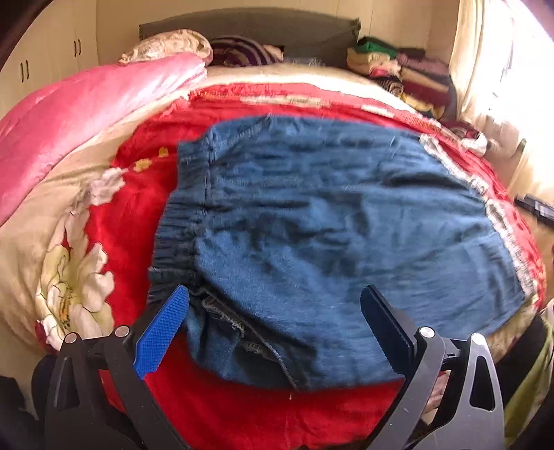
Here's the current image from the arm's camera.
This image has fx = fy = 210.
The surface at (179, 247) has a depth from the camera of 13.2 centimeters.
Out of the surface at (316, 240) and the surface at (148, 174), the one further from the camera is the surface at (148, 174).
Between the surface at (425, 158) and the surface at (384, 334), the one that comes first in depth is the surface at (384, 334).
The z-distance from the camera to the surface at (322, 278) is 14.2 centimeters.
